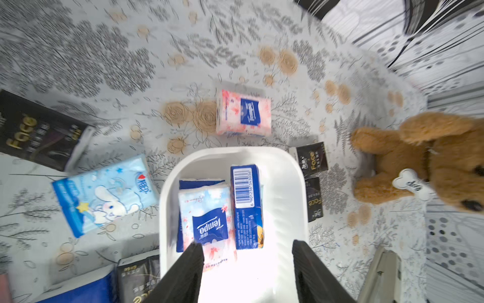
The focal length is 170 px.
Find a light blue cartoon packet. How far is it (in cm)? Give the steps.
Location: (98, 196)
Edges: (98, 169), (115, 218)
Size in the image = sqrt((115 - 98)**2 + (218 - 169)**2) = 52 px
True size ~ 4.6 cm
Depth = focal length * true size / size in the image = 170 * 4.6 / 52 = 15.0 cm
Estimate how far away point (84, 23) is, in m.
0.184
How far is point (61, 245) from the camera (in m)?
0.167
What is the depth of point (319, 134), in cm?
31.7
